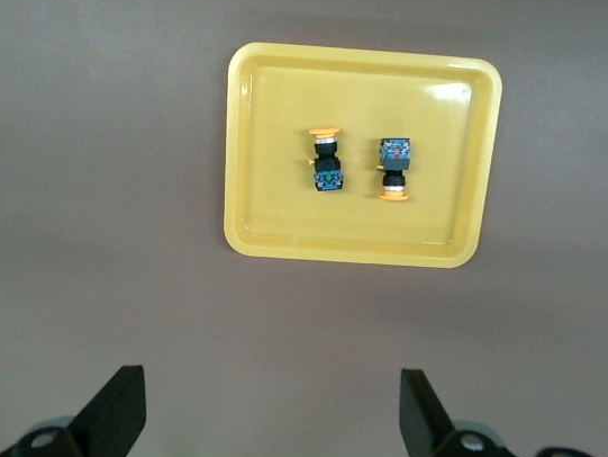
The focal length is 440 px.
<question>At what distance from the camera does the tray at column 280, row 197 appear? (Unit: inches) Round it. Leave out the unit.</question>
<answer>23</answer>
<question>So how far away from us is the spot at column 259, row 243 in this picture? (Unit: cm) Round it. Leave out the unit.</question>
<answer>58</answer>
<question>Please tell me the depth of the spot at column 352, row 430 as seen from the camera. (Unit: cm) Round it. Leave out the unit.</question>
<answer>66</answer>
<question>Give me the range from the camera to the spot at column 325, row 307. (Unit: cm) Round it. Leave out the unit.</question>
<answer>62</answer>
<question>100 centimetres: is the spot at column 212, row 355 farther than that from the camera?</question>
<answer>no</answer>
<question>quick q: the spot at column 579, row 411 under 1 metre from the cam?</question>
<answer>yes</answer>
